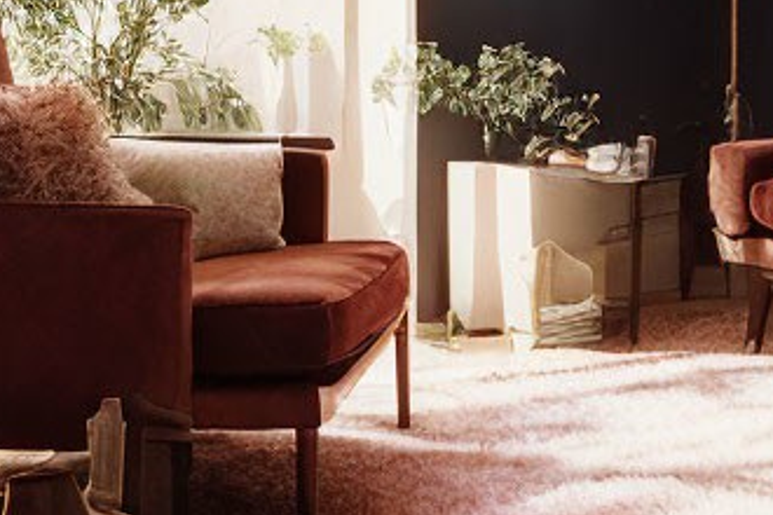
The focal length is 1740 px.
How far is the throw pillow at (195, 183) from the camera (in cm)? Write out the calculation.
Opposite edges: (114, 159), (283, 159)
Real size ≈ 32.7 cm
Size in the image = 283 - 114 = 169 px
Distance = focal length * real size / size in the image = 1740 * 32.7 / 169 = 336.7 cm
